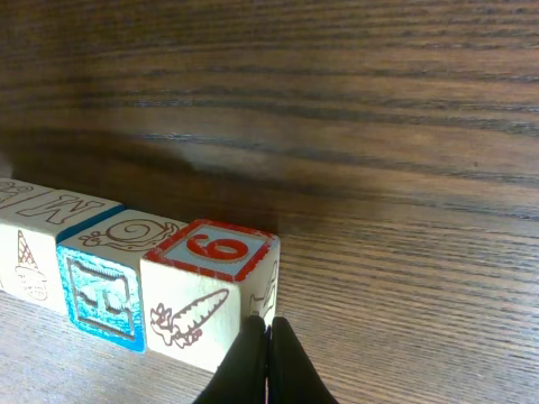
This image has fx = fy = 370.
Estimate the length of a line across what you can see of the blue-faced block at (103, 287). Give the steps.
Physical size ≈ 4.1 cm
Opposite edges: (89, 332), (129, 210)
Size in the image = √((129 − 89)² + (332 − 210)²) = 128 px
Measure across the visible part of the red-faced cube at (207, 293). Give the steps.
Physical size ≈ 4.2 cm
Opposite edges: (201, 367), (213, 221)
Size in the image = √((213 − 201)² + (367 − 221)²) = 146 px
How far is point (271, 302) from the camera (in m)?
0.107
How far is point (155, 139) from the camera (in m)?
0.118
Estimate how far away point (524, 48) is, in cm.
7.6
